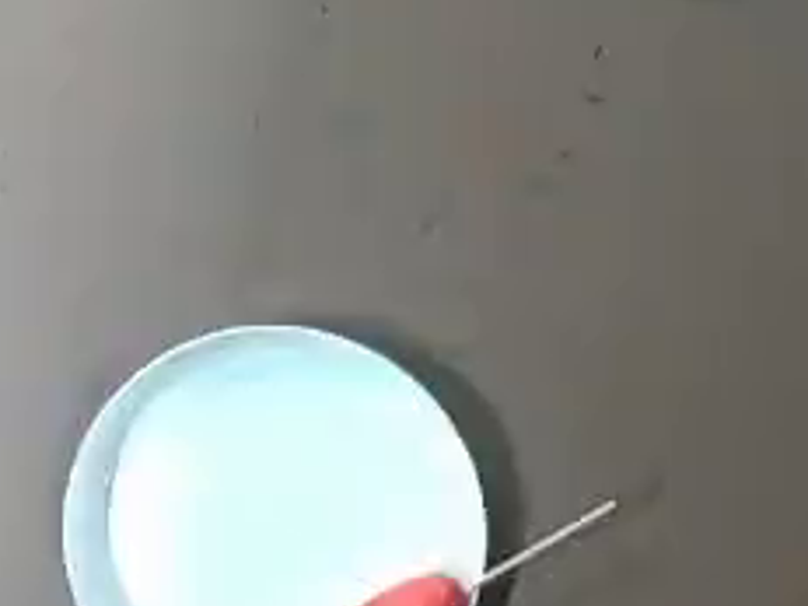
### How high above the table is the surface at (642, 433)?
0.0 cm

